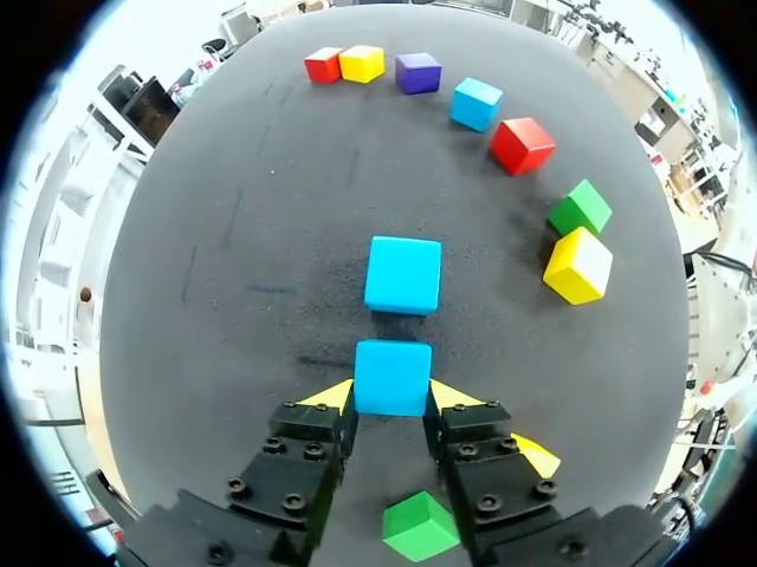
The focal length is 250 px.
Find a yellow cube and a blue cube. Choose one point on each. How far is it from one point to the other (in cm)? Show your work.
Yellow cube: at (576, 274), depth: about 10.5 cm
Blue cube: at (403, 265), depth: about 10.6 cm
Difference across the image: about 9.3 cm
Depth difference = 10.6 - 10.5 = 0.1 cm
Straight-line distance = sqrt(difference across the image^2 + depth difference^2) = sqrt(9.3^2 + 0.1^2) = 9.3 cm
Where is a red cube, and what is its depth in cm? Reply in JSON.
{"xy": [522, 144], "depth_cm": 12.2}
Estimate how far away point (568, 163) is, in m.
0.152
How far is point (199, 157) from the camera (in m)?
0.164
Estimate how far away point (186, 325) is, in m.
0.131
